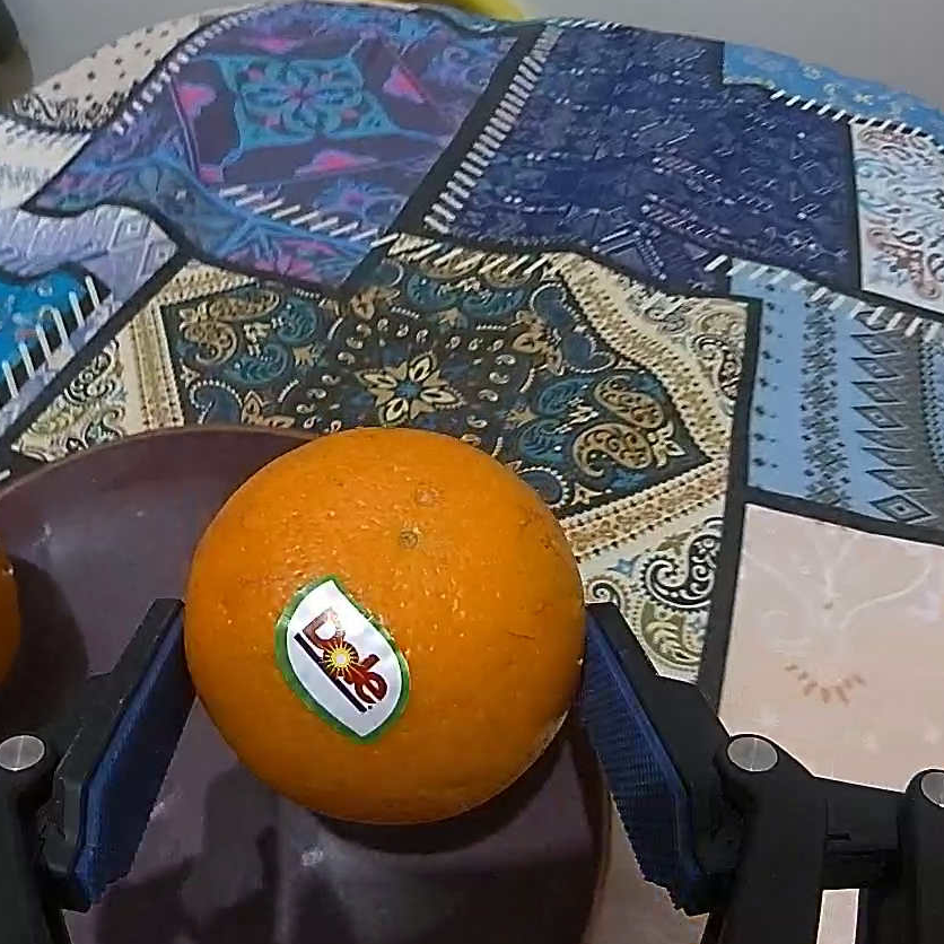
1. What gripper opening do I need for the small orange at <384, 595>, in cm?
6.1
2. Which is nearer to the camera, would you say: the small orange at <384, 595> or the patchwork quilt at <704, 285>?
small orange
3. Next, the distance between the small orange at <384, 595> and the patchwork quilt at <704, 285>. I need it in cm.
23.1
